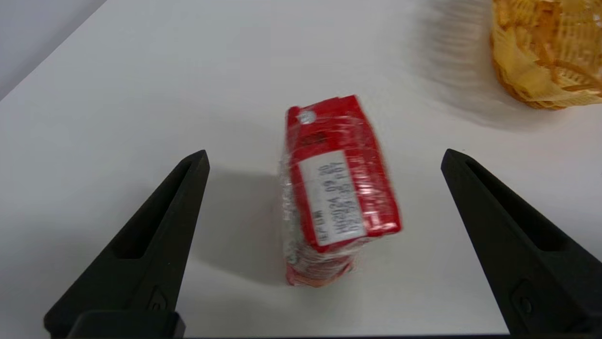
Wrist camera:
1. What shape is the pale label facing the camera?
It is roughly rectangular.
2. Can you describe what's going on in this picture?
A red package with a pale label sits on a whitish surface, between two black gripper fingers that aren't touching it. Part of a yellow woven basket shows in the upper right corner.
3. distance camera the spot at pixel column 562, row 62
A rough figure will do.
About 9 inches.
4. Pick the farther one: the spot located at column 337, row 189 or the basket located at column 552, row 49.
The basket.
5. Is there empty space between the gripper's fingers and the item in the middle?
Yes, on both sides.
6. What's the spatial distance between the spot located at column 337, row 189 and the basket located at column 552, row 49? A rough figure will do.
About 10 inches.
